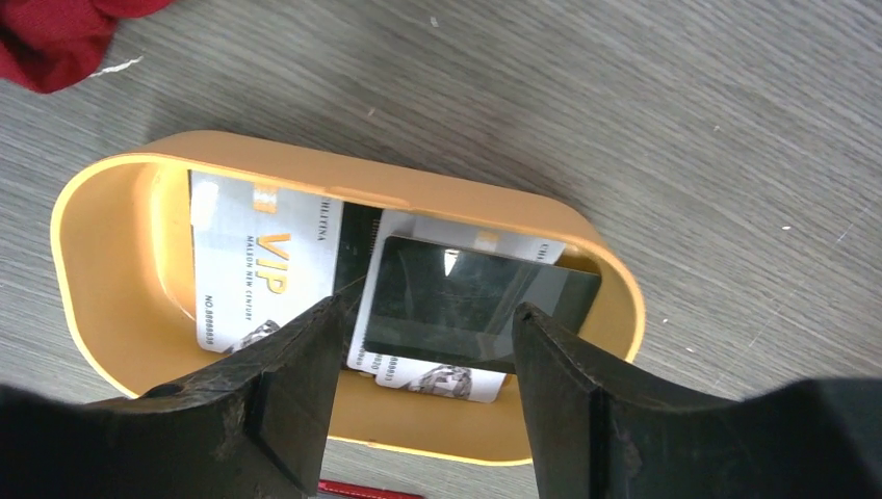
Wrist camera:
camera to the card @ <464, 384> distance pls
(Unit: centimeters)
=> 19.5
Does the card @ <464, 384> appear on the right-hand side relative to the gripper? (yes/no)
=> yes
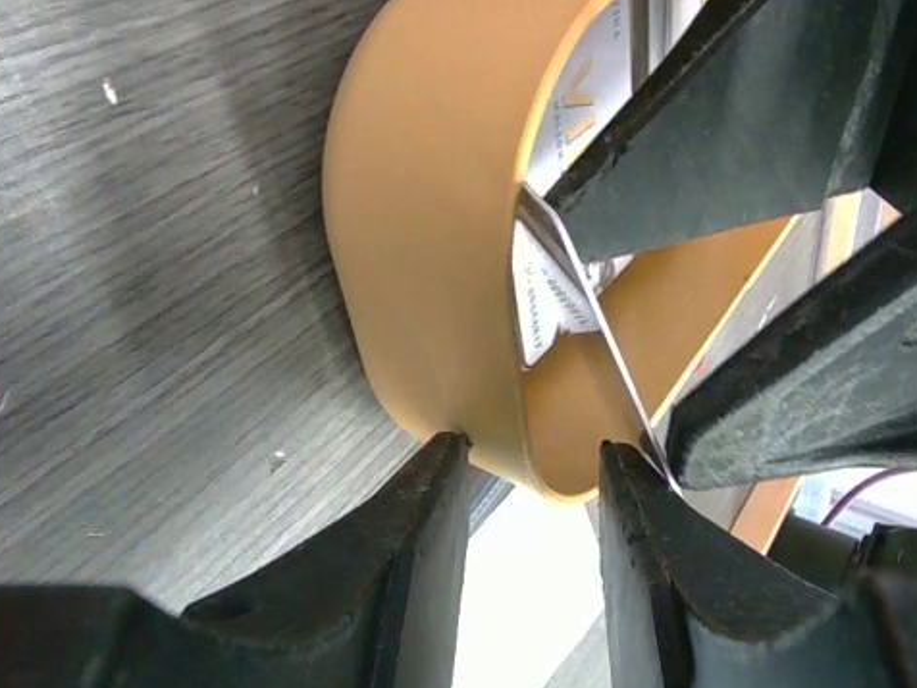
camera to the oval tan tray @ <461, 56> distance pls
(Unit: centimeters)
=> 12.1
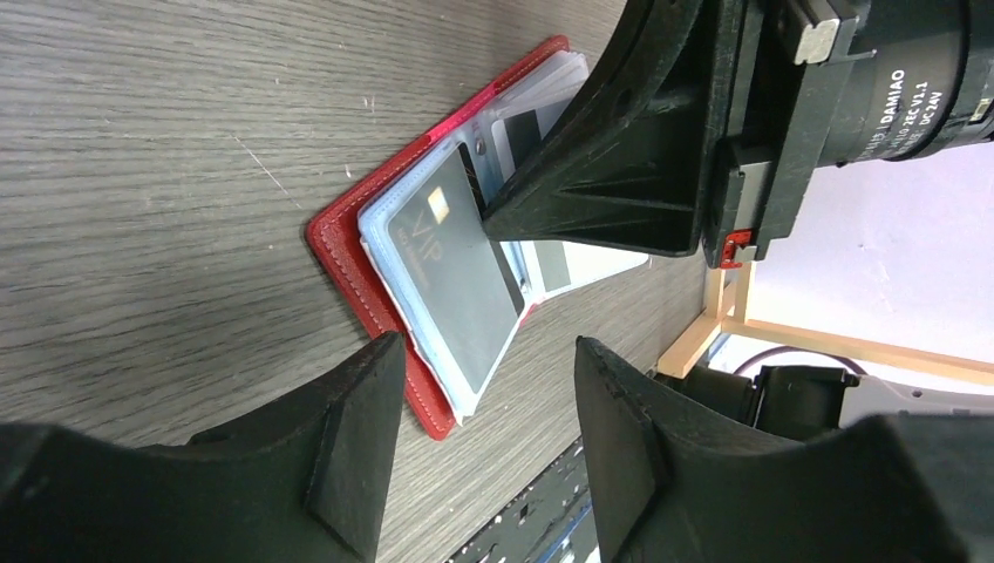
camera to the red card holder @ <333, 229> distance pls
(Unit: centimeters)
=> 14.9
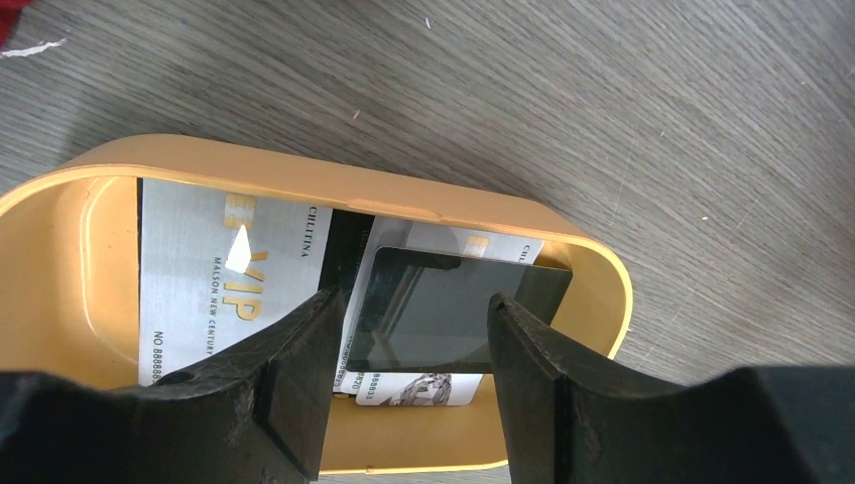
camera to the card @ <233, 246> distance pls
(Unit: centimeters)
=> 13.7
